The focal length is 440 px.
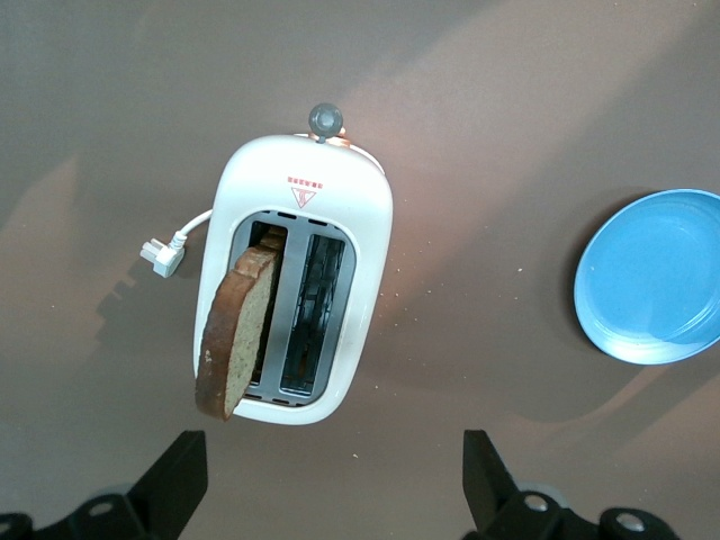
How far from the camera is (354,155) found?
1.001 feet

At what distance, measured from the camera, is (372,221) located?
0.303 metres

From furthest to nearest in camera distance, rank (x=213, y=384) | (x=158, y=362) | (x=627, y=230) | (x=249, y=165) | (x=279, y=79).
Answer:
(x=158, y=362)
(x=627, y=230)
(x=279, y=79)
(x=249, y=165)
(x=213, y=384)

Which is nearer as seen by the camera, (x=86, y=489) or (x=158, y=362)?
(x=158, y=362)

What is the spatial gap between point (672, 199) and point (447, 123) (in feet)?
0.824

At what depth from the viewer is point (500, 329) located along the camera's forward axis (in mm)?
505

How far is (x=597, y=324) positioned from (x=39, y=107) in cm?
63.1

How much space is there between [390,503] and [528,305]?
315 millimetres

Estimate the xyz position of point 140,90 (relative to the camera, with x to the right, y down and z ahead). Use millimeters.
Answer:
(-219, -180, 423)

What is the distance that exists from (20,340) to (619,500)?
77.4cm

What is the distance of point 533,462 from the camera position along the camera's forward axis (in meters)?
0.559

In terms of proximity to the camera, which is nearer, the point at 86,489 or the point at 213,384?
the point at 213,384

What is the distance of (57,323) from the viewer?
488 millimetres

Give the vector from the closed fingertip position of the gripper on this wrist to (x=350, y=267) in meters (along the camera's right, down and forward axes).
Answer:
(0.001, -0.068, 0.150)

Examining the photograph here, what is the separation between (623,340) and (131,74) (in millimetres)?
599

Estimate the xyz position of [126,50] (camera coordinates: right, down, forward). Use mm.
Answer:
(-227, -215, 413)

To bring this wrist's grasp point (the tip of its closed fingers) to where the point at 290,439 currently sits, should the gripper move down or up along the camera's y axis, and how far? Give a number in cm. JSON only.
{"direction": "down", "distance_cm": 14.2}

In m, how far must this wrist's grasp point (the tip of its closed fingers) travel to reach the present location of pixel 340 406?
0.377

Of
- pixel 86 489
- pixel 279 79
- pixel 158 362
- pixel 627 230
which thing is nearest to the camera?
pixel 279 79

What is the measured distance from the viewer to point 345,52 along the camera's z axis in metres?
0.419

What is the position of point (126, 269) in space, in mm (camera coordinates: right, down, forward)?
(-258, -6, 472)

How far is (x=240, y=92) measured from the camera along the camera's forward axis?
16.79 inches

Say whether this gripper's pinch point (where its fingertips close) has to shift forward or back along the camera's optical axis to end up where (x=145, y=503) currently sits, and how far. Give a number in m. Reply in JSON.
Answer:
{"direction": "back", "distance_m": 0.051}

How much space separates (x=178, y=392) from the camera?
0.516 metres

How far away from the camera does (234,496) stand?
0.562 metres

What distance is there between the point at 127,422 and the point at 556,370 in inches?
20.59

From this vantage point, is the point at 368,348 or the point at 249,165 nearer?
the point at 249,165
